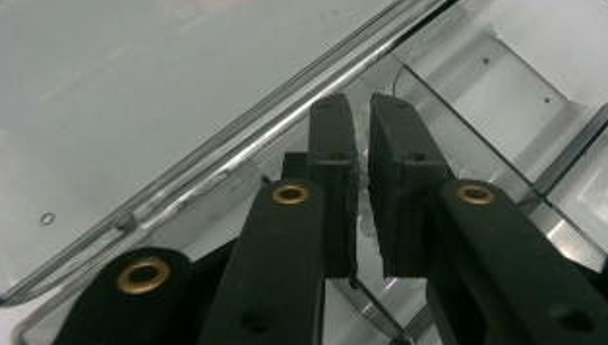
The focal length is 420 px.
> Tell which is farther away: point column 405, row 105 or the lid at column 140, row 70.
The lid at column 140, row 70.
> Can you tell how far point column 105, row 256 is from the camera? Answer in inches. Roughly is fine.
4 in.
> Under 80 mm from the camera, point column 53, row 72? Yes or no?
No.
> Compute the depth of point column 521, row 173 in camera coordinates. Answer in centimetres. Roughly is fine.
15 cm.
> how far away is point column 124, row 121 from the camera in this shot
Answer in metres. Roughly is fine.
0.15 m.
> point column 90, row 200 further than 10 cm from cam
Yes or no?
Yes.
